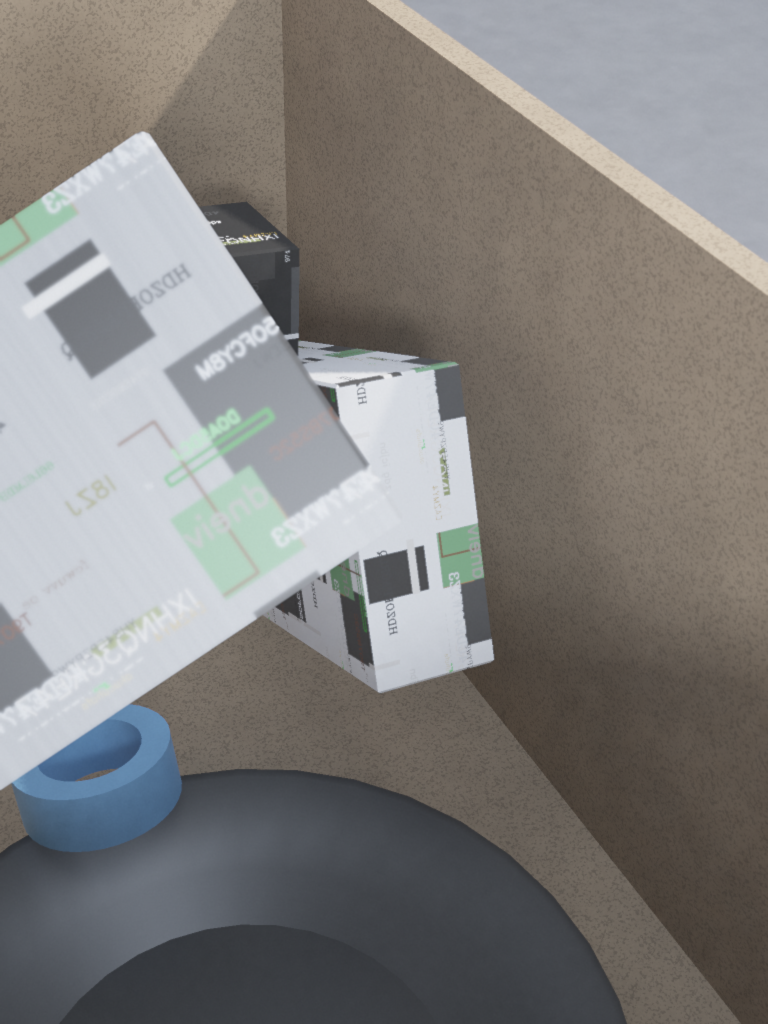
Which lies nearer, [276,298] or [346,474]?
[346,474]

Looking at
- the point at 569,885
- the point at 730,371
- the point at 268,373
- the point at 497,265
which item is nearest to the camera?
the point at 268,373

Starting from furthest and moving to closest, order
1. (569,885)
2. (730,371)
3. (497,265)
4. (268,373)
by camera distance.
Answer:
(569,885) → (497,265) → (730,371) → (268,373)

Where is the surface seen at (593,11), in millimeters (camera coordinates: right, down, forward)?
(391, -935, 2689)

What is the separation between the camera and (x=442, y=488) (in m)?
0.388

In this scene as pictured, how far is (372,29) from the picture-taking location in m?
0.433

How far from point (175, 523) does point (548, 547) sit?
0.239m

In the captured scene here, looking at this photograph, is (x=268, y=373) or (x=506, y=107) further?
(x=506, y=107)

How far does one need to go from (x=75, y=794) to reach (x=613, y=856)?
170 mm

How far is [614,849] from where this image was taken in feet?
1.495

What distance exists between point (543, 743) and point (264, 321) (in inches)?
11.82

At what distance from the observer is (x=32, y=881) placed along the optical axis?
42.8 cm

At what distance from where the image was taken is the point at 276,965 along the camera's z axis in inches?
16.69

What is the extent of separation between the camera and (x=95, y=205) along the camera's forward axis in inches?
7.95

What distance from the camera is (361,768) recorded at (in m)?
0.485

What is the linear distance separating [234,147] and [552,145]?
6.88 inches

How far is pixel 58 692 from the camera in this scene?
210mm

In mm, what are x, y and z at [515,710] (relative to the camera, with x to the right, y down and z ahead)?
(45, 68, 490)

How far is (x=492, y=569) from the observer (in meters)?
0.472

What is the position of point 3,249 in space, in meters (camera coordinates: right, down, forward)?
(-0.053, -0.037, 0.202)

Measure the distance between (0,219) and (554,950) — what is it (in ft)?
0.961

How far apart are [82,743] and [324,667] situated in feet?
0.327
